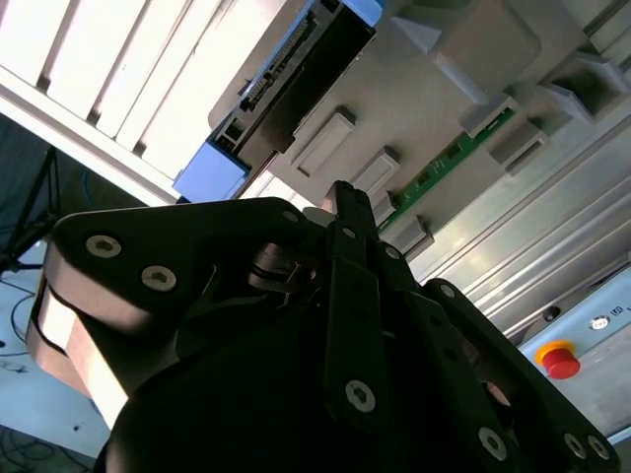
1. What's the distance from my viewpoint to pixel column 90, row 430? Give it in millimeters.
1964 millimeters
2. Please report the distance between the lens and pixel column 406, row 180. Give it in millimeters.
316 millimeters
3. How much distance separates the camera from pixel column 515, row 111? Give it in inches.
10.3 inches
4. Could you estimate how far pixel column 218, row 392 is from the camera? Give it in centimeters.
6.2 centimeters
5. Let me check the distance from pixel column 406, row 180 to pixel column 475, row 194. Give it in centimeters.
6.0 centimeters
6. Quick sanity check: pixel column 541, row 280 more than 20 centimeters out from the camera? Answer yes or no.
Yes
